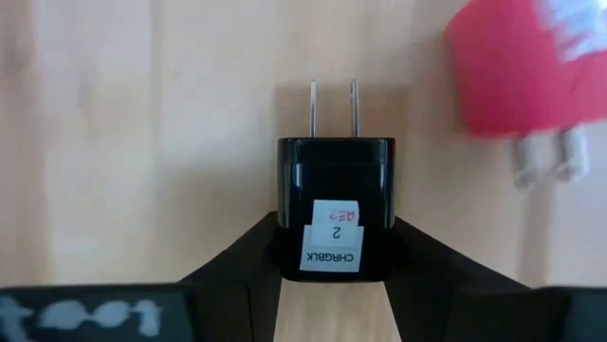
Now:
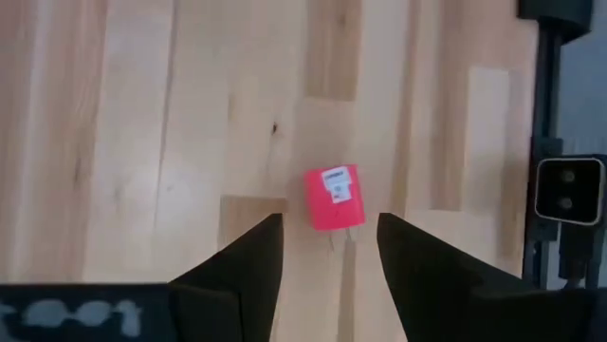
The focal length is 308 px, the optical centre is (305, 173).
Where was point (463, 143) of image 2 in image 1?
out of view
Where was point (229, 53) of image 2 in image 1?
out of view
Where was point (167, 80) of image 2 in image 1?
out of view
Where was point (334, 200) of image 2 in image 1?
[565, 55]
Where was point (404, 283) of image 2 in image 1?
on the gripper
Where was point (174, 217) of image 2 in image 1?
[188, 132]
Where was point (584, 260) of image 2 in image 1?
out of view
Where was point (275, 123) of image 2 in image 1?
out of view
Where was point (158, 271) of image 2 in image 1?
[168, 233]
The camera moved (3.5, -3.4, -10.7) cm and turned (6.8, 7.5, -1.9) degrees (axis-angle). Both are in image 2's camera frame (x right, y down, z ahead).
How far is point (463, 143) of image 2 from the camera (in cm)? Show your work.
Match in image 1: out of view, so can't triangulate
Depth by eye ~ 23.2 cm
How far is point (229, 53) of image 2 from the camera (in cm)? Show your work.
Match in image 1: out of view, so can't triangulate
Depth by eye ~ 21.7 cm
